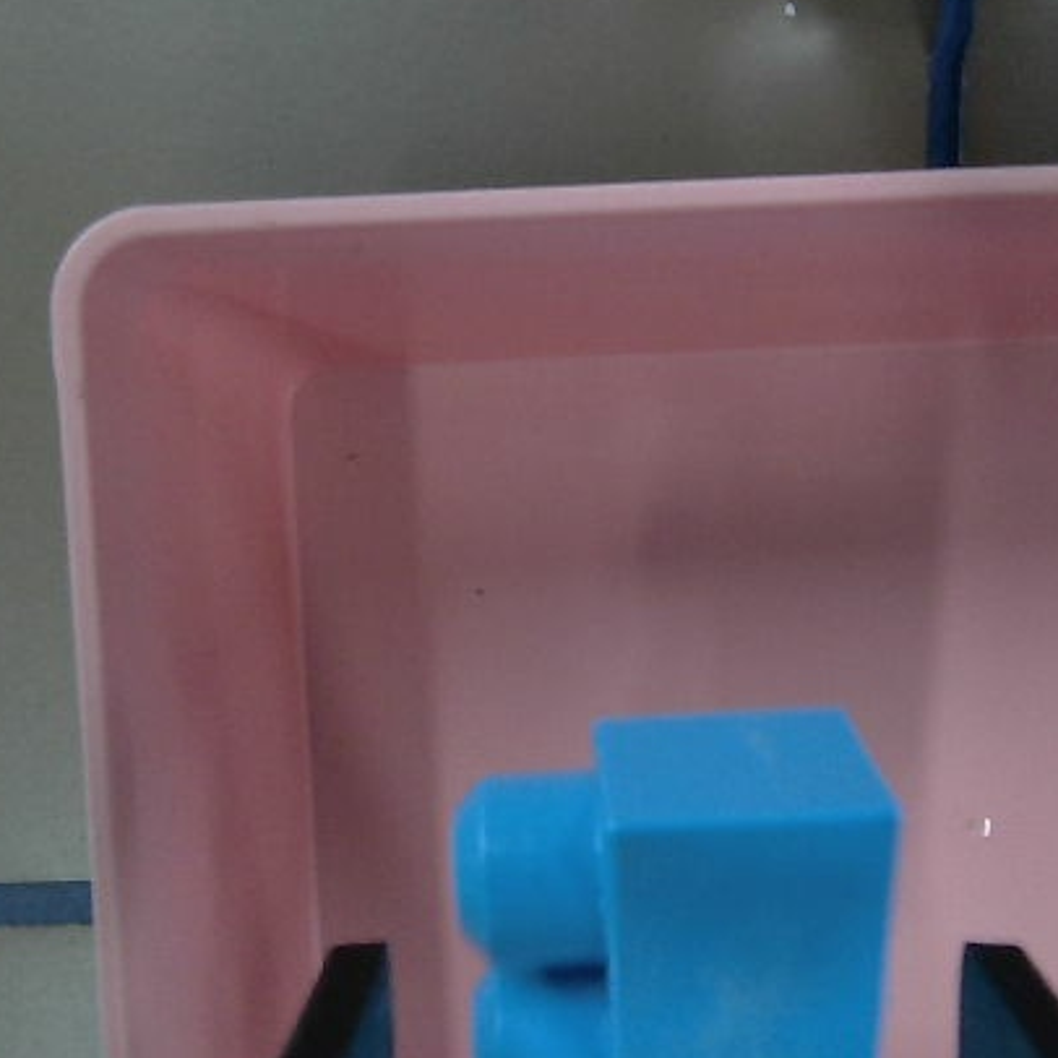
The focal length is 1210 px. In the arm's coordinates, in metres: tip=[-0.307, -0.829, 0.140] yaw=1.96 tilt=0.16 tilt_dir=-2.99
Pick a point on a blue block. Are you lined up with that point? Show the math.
Blue block: pixel (678, 908)
Going straight down, the gripper lands at: (674, 937)
Error right in the image ≈ 0.001 m
Error up in the image ≈ 0.004 m
Image right, in the arm's axes = (cos(yaw), sin(yaw)) = (cos(1.96), sin(1.96)) = (-0.379, 0.925)
Image up, in the arm's axes = (-sin(yaw), cos(yaw)) = (-0.925, -0.379)
Move = error right × image right + error up × image up = 0.001 × (-0.379, 0.925) + 0.004 × (-0.925, -0.379) = (-0.004, -0.001) m
Target = tip + move = (-0.307, -0.829) + (-0.004, -0.001) = (-0.311, -0.830) m
Distance to move = √((-0.004)² + (-0.001)²) = 0.004 m
Lined up (within 0.02 m)? 0.004 < 0.02, so yes
